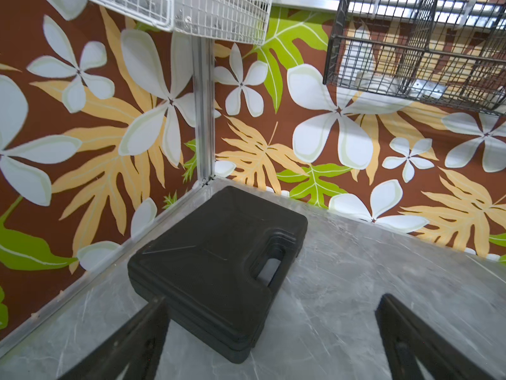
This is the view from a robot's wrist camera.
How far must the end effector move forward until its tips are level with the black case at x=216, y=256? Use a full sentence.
For the fingertips to be even with the black case at x=216, y=256, the arm must advance 161 mm.
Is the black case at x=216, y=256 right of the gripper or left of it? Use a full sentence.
With the gripper as reference, the black case at x=216, y=256 sits to the left.
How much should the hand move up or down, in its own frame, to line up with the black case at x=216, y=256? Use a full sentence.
The up/down offset of the black case at x=216, y=256 from the tool axis, in the gripper's frame, is 126 mm down.
